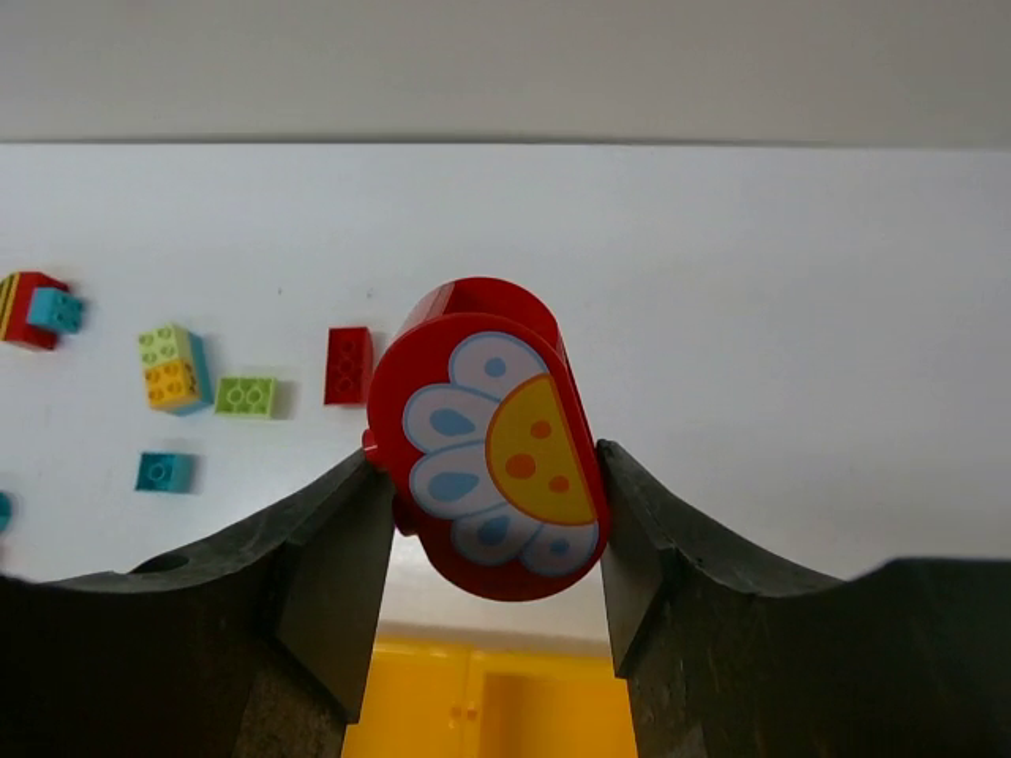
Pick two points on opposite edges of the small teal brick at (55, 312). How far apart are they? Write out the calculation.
True span ≈ 3.5 cm
Edges: (51, 331), (61, 291)
Span in the image = √((61 − 51)² + (331 − 291)²) = 41 px
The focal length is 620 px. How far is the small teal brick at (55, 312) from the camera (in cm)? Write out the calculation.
Distance = focal length × true span / span in the image = 620 × 3.5 / 41 = 52.9 cm
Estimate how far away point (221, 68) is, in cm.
47.1
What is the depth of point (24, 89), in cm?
51.9
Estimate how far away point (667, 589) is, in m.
0.077
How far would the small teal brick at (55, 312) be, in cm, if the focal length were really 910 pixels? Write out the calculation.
Distance = focal length × true span / span in the image = 910 × 3.5 / 41 = 77.7 cm
